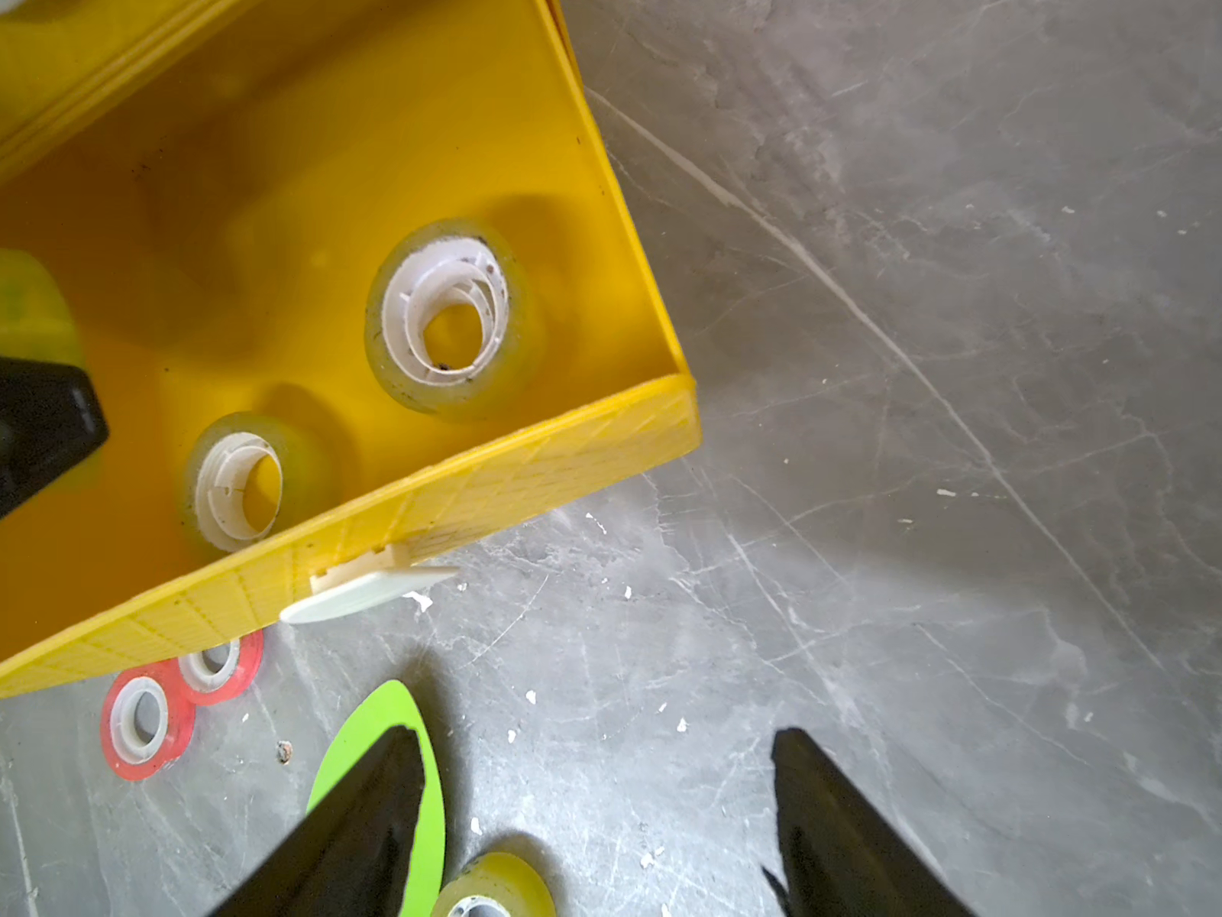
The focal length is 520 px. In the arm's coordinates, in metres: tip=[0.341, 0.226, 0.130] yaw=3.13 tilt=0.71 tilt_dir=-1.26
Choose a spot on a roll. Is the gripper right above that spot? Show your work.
Roll: at (450, 265)
Where the gripper would land: (664, 657)
Error right in the picture ≈ -0.045 m
Error up in the picture ≈ 0.110 m
Picture right, in the arm's axes = (cos(yaw), sin(yaw)) = (cos(3.13), sin(3.13)) = (-1.000, 0.012)
Picture up, in the arm's axes = (-sin(yaw), cos(yaw)) = (-0.012, -1.000)
Move = error right × picture right + error up × picture up = -0.045 × (-1.000, 0.012) + 0.110 × (-0.012, -1.000) = (0.044, -0.111) m
New position = tip + move = (0.341, 0.226) + (0.044, -0.111) = (0.385, 0.115) m
Length of the move = √(0.044² + (-0.111)²) = 0.119 m
Lined up (within 0.02 m)? 0.119 ≥ 0.02, so no
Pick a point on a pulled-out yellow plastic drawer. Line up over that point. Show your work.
Pulled-out yellow plastic drawer: at (215, 212)
Where the gripper would land: (664, 657)
Error right in the picture ≈ -0.158 m
Error up in the picture ≈ 0.157 m
Picture right, in the arm's axes = (cos(yaw), sin(yaw)) = (cos(3.13), sin(3.13)) = (-1.000, 0.012)
Picture up, in the arm's axes = (-sin(yaw), cos(yaw)) = (-0.012, -1.000)
Move = error right × picture right + error up × picture up = -0.158 × (-1.000, 0.012) + 0.157 × (-0.012, -1.000) = (0.156, -0.159) m
New position = tip + move = (0.341, 0.226) + (0.156, -0.159) = (0.497, 0.067) m
Length of the move = √(0.156² + (-0.159)²) = 0.223 m
Lined up before the move (within 0.02 m)? 0.223 ≥ 0.02, so no
